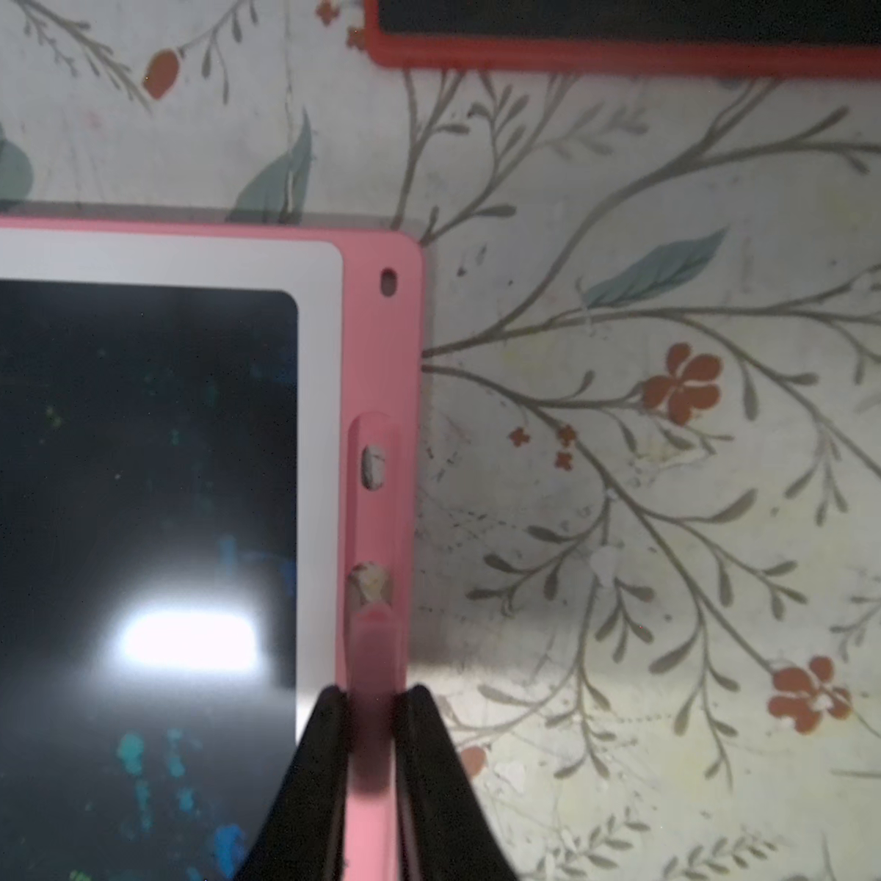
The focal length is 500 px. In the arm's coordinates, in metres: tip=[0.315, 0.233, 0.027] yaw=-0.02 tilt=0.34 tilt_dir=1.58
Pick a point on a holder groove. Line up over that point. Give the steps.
Holder groove: at (374, 488)
Going straight down, the gripper lands at: (384, 712)
Gap right in the image ≈ -0.002 m
Gap up in the image ≈ 0.039 m
Image right, in the arm's axes = (cos(yaw), sin(yaw)) = (cos(-0.02), sin(-0.02)) = (1.000, -0.020)
Image up, in the arm's axes = (-sin(yaw), cos(yaw)) = (0.020, 1.000)
Move = gap right × image right + gap up × image up = -0.002 × (1.000, -0.020) + 0.039 × (0.020, 1.000) = (-0.001, 0.039) m
Target = tip + move = (0.315, 0.233) + (-0.001, 0.039) = (0.314, 0.272) m
Distance to move = √((-0.001)² + 0.039²) = 0.039 m
Lined up before the move (within 0.02 m)? 0.039 ≥ 0.02, so no
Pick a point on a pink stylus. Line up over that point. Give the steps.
Pink stylus: at (374, 648)
Going straight down, the gripper lands at: (384, 712)
Gap right in the image ≈ -0.002 m
Gap up in the image ≈ 0.010 m
Image right, in the arm's axes = (cos(yaw), sin(yaw)) = (cos(-0.02), sin(-0.02)) = (1.000, -0.020)
Image up, in the arm's axes = (-sin(yaw), cos(yaw)) = (0.020, 1.000)
Move = gap right × image right + gap up × image up = -0.002 × (1.000, -0.020) + 0.010 × (0.020, 1.000) = (-0.002, 0.010) m
Target = tip + move = (0.315, 0.233) + (-0.002, 0.010) = (0.313, 0.243) m
Distance to move = √((-0.002)² + 0.010²) = 0.010 m
Lined up before the move (within 0.02 m)? 0.010 < 0.02, so yes
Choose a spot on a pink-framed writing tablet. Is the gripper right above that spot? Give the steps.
Pink-framed writing tablet: at (3, 255)
Going straight down, the gripper lands at: (384, 712)
Gap right in the image ≈ -0.072 m
Gap up in the image ≈ 0.082 m
Image right, in the arm's axes = (cos(yaw), sin(yaw)) = (cos(-0.02), sin(-0.02)) = (1.000, -0.020)
Image up, in the arm's axes = (-sin(yaw), cos(yaw)) = (0.020, 1.000)
Move = gap right × image right + gap up × image up = -0.072 × (1.000, -0.020) + 0.082 × (0.020, 1.000) = (-0.070, 0.083) m
Target = tip + move = (0.315, 0.233) + (-0.070, 0.083) = (0.245, 0.316) m
Distance to move = √((-0.070)² + 0.083²) = 0.109 m
Lined up (within 0.02 m)? 0.109 ≥ 0.02, so no
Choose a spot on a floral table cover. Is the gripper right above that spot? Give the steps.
Floral table cover: at (765, 458)
Going straight down, the gripper lands at: (384, 712)
Gap right in the image ≈ 0.080 m
Gap up in the image ≈ 0.045 m
Image right, in the arm's axes = (cos(yaw), sin(yaw)) = (cos(-0.02), sin(-0.02)) = (1.000, -0.020)
Image up, in the arm's axes = (-sin(yaw), cos(yaw)) = (0.020, 1.000)
Move = gap right × image right + gap up × image up = 0.080 × (1.000, -0.020) + 0.045 × (0.020, 1.000) = (0.081, 0.043) m
Target = tip + move = (0.315, 0.233) + (0.081, 0.043) = (0.396, 0.276) m
Distance to move = √(0.081² + 0.043²) = 0.092 m
Lined up (within 0.02 m)? 0.092 ≥ 0.02, so no
